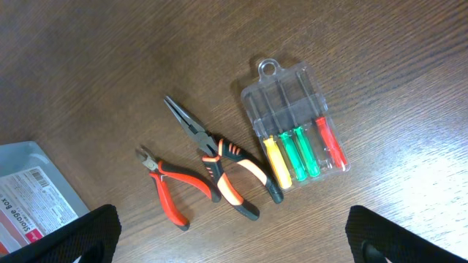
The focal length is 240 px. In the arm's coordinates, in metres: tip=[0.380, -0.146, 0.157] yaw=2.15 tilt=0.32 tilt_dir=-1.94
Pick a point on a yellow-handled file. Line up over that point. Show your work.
Yellow-handled file: pixel (275, 157)
Going straight down, the gripper lands at: (260, 140)
Error right in the picture: about 0.016 m
Error up in the picture: about -0.016 m
Picture right, in the arm's axes = (cos(yaw), sin(yaw)) = (cos(2.15), sin(2.15)) = (-0.547, 0.837)
Picture up, in the arm's axes = (-sin(yaw), cos(yaw)) = (-0.837, -0.547)
Move = error right * picture right + error up * picture up = 0.016 * (-0.547, 0.837) + (-0.016) * (-0.837, -0.547) = (0.005, 0.022) m
Goal = tip + move = (0.380, -0.146) + (0.005, 0.022) = (0.385, -0.124) m
Distance to move = sqrt(0.005^2 + 0.022^2) = 0.023 m
Lined up to begin with (within 0.02 m)? 0.023 >= 0.02, so no
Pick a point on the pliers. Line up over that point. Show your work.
Pliers: pixel (218, 149)
Going straight down, the gripper lands at: (260, 140)
Error right in the picture: about -0.045 m
Error up in the picture: about -0.012 m
Picture right, in the arm's axes = (cos(yaw), sin(yaw)) = (cos(2.15), sin(2.15)) = (-0.547, 0.837)
Picture up, in the arm's axes = (-sin(yaw), cos(yaw)) = (-0.837, -0.547)
Move = error right * picture right + error up * picture up = -0.045 * (-0.547, 0.837) + (-0.012) * (-0.837, -0.547) = (0.035, -0.031) m
Goal = tip + move = (0.380, -0.146) + (0.035, -0.031) = (0.415, -0.177) m
Distance to move = sqrt(0.035^2 + (-0.031)^2) = 0.047 m
Lined up to begin with (within 0.02 m)? 0.047 >= 0.02, so no
